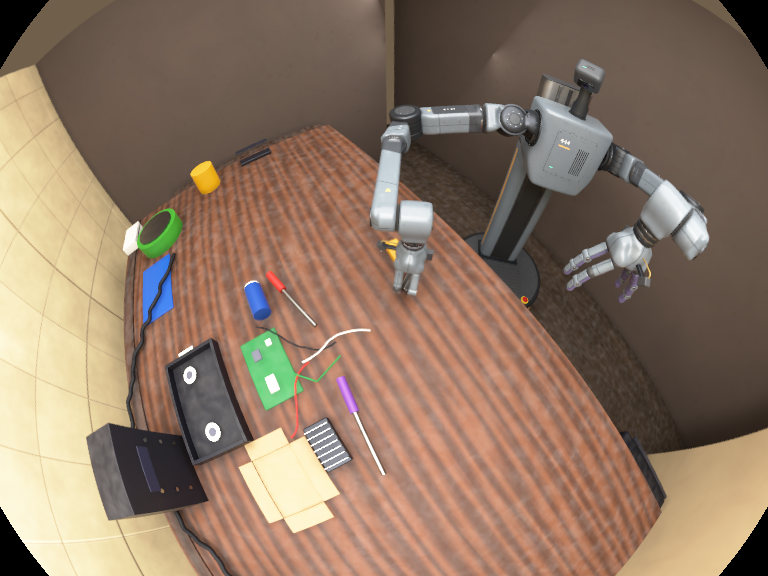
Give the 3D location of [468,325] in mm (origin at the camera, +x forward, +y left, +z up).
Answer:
(758, -251, -111)

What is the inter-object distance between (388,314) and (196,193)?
4.151ft

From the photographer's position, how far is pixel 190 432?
57.0 cm

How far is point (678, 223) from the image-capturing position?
9.12 inches

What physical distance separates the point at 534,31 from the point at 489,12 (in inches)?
15.36

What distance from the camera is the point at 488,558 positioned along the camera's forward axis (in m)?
0.402

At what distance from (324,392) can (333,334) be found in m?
0.170

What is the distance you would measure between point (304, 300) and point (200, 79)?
1.669 m

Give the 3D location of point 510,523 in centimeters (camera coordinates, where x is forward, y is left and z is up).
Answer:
(45.4, -33.7, -62.8)

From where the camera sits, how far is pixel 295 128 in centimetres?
175.7

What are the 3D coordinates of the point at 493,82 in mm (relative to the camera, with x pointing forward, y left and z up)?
(1449, -815, 1530)

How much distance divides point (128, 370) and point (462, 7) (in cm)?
292.8

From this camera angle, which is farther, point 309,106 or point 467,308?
point 309,106

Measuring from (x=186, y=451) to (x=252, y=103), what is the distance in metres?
2.015

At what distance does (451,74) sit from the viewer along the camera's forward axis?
170.6 centimetres

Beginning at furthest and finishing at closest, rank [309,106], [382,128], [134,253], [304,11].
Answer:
[382,128] → [309,106] → [304,11] → [134,253]

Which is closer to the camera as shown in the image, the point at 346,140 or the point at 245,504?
the point at 245,504

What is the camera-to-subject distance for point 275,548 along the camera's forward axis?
16.71 inches

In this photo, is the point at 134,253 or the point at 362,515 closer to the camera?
the point at 362,515

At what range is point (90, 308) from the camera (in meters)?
0.735

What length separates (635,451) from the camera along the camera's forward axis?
2.397 feet

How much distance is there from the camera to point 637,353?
4.479 feet

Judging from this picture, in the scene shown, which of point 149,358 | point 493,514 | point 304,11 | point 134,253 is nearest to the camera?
point 493,514
